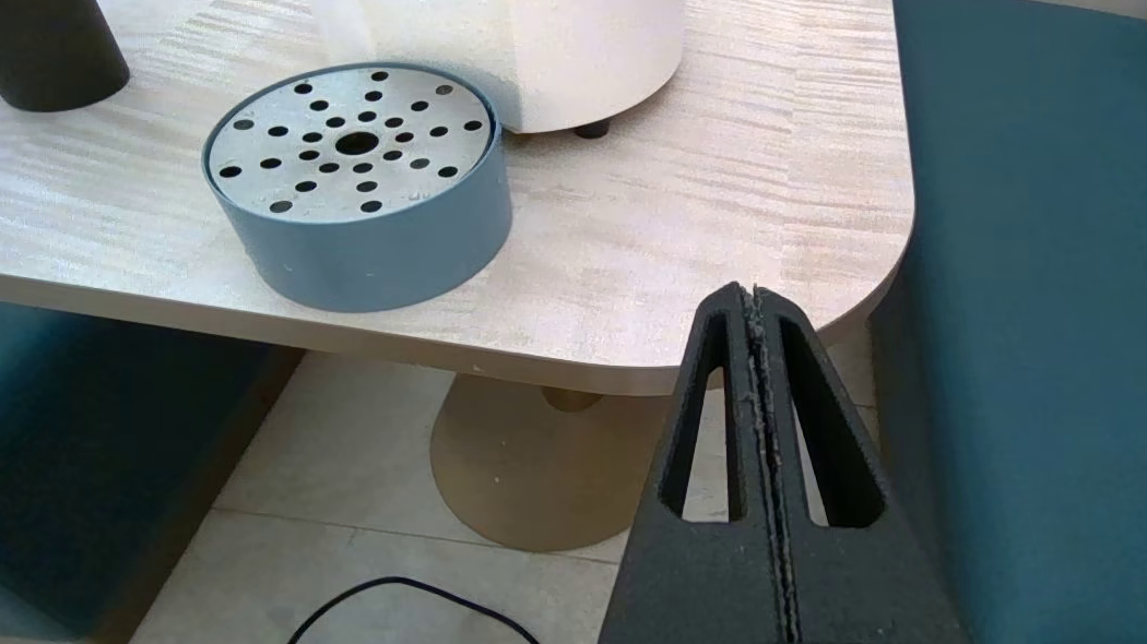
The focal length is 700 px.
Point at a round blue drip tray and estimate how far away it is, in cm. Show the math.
Position in the image: (358, 179)
Endpoints: (222, 209), (505, 166)
Size in the image = √((505 − 222)² + (209 − 166)²) = 286 px
Real size ≈ 10.9 cm
Depth = focal length × real size / size in the image = 700 × 10.9 / 286 = 26.7 cm
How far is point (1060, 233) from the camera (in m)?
0.81
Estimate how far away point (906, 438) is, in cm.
76.3
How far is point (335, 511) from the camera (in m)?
1.03
